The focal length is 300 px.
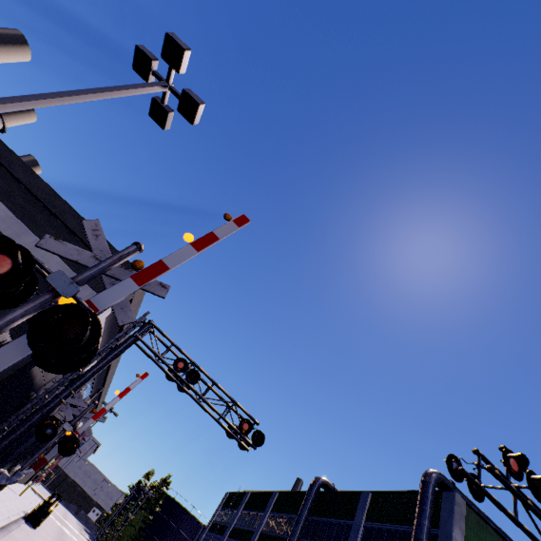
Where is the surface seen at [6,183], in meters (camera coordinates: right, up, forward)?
(-14.38, 4.71, 16.77)

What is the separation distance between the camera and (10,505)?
21.6 meters

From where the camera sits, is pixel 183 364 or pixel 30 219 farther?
pixel 30 219

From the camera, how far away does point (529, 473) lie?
7.63m

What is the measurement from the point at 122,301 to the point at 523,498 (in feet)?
34.4

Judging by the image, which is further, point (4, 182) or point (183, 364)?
point (4, 182)

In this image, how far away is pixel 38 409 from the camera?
1155cm

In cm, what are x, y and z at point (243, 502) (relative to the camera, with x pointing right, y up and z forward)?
(-361, -3174, 4173)

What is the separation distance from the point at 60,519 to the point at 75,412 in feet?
163

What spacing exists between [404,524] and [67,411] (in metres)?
23.0

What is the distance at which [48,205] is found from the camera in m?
17.0

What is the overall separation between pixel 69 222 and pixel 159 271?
15.4 m

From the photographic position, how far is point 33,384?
16.1m

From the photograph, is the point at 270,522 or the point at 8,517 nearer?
the point at 8,517

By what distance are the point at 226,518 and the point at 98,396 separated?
25.5 meters

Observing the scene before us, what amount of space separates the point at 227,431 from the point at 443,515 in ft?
52.1

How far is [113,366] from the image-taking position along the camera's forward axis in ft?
91.7

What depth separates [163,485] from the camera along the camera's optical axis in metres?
60.4

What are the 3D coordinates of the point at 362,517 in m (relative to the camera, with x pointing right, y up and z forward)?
(7.34, -19.64, 24.10)

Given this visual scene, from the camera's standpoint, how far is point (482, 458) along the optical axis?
876cm

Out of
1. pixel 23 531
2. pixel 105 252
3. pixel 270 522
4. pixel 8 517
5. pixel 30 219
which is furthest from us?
pixel 270 522

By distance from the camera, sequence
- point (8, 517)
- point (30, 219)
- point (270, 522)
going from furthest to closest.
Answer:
1. point (270, 522)
2. point (8, 517)
3. point (30, 219)

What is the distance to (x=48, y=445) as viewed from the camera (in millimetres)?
12402
